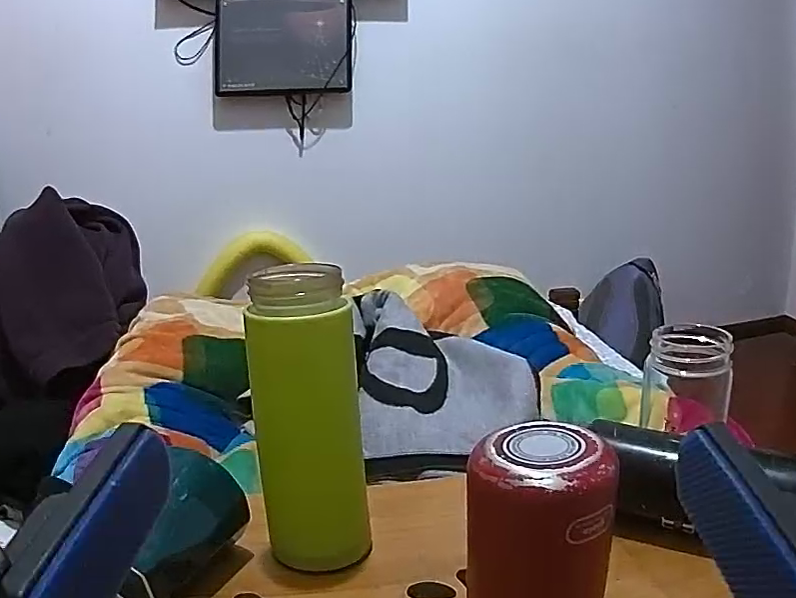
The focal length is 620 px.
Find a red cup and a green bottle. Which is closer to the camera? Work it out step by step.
Red cup: pixel (543, 484), depth ≈ 20.4 cm
Green bottle: pixel (300, 317), depth ≈ 31.1 cm
Depths: 20.4 < 31.1
Answer: red cup
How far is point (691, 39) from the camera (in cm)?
203.5
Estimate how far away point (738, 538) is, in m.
0.083
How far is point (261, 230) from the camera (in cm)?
182.1
